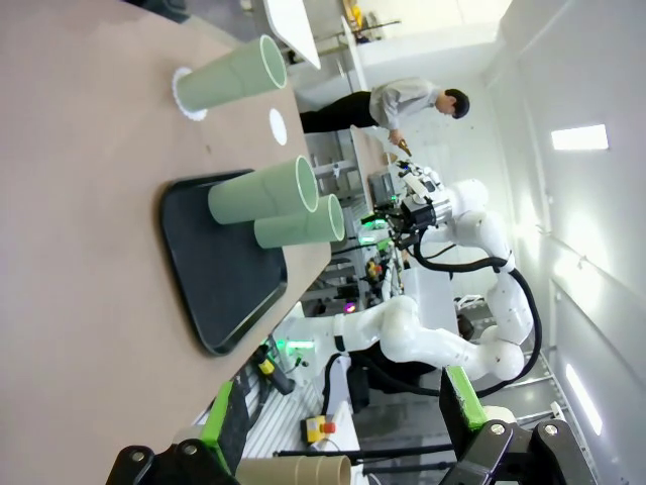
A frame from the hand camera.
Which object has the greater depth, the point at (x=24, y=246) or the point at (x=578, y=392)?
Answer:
Between the point at (x=24, y=246) and the point at (x=578, y=392), the more distant from the lens is the point at (x=578, y=392).
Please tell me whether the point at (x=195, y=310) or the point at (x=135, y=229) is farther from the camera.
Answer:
From the camera's viewpoint, the farther of the point at (x=195, y=310) and the point at (x=135, y=229) is the point at (x=195, y=310).
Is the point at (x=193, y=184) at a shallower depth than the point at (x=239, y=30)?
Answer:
Yes.
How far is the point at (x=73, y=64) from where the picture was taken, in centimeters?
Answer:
Along the camera's viewing axis, the point at (x=73, y=64) is 31.5 centimetres out.
